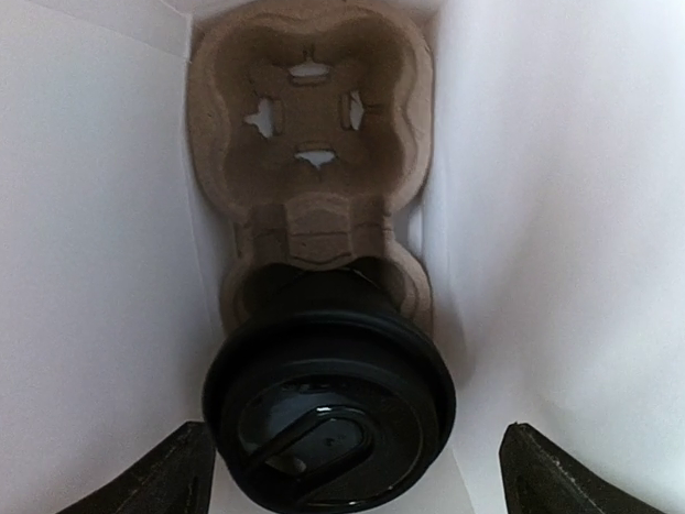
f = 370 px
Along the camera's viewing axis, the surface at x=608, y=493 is 5.1 cm out.
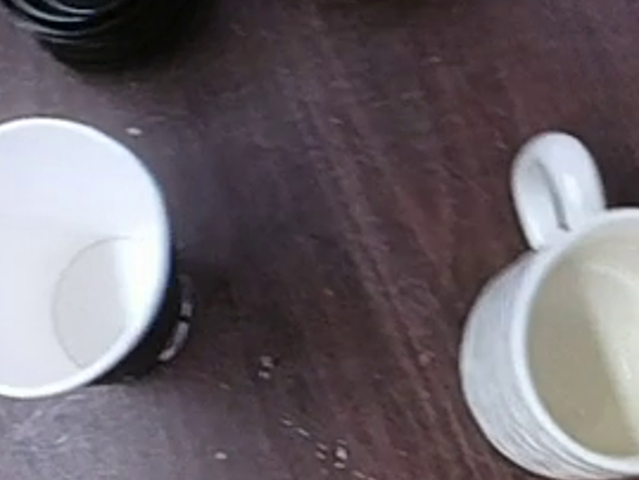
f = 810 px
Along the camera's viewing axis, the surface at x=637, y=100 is 36.2 cm out.
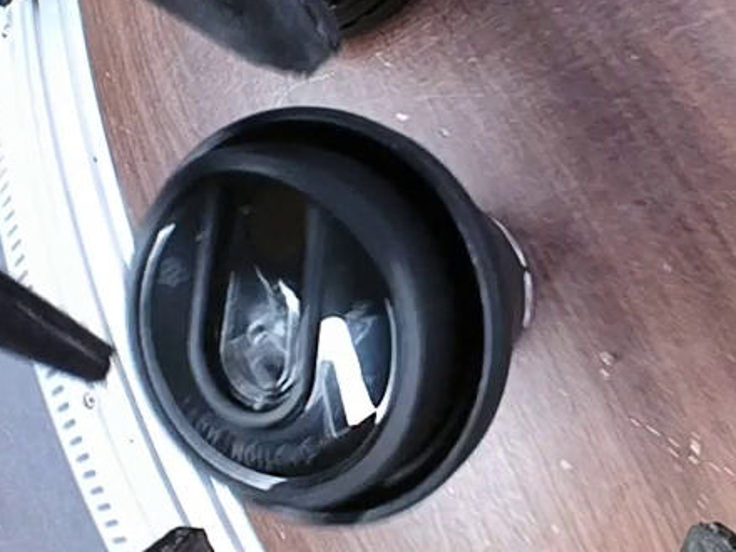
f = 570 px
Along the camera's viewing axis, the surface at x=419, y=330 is 9.2 cm out.
